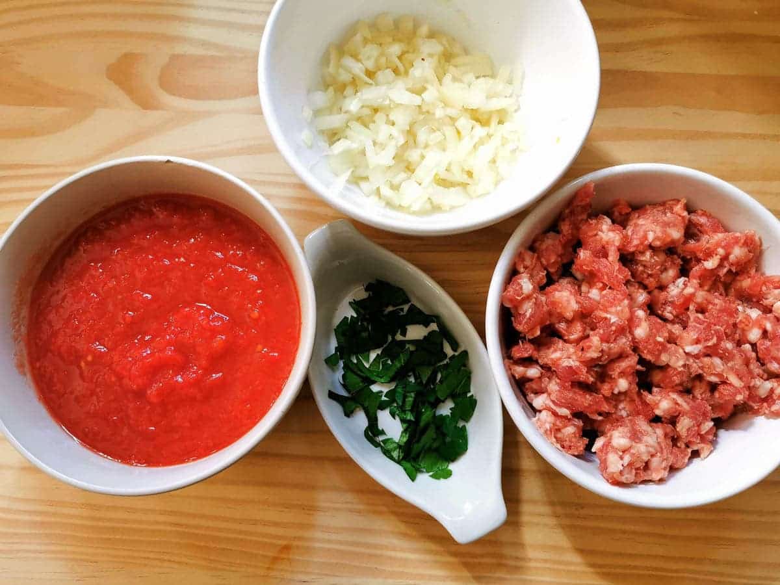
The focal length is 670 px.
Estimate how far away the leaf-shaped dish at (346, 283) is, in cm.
33.5
